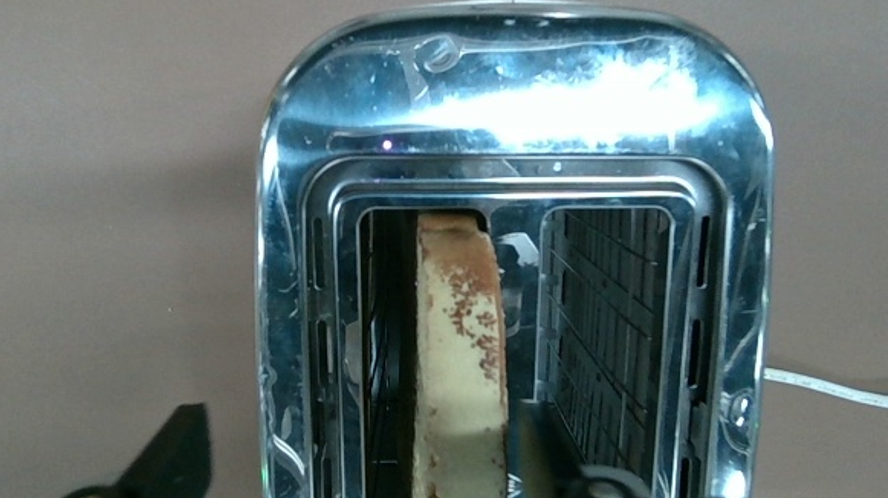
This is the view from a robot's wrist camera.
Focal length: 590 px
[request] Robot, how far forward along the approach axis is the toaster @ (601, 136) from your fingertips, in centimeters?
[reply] 0.5 centimetres
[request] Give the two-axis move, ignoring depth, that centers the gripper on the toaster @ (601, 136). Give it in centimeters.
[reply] 6.5 centimetres to the right, 7.8 centimetres up
